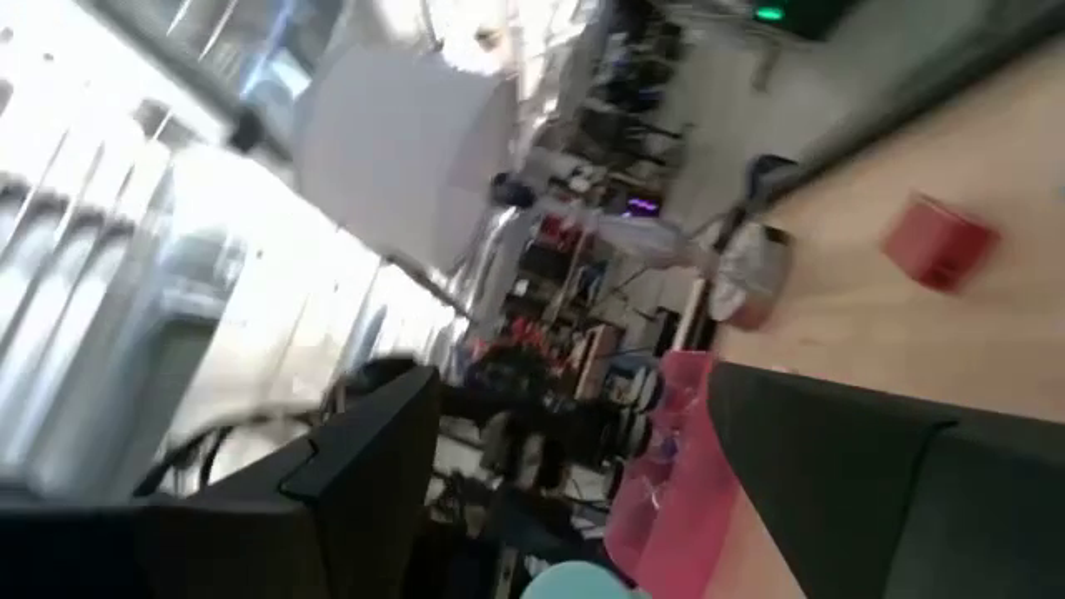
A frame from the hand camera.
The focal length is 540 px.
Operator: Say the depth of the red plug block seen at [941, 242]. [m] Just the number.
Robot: 0.325
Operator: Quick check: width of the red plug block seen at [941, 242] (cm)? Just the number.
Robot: 5.3
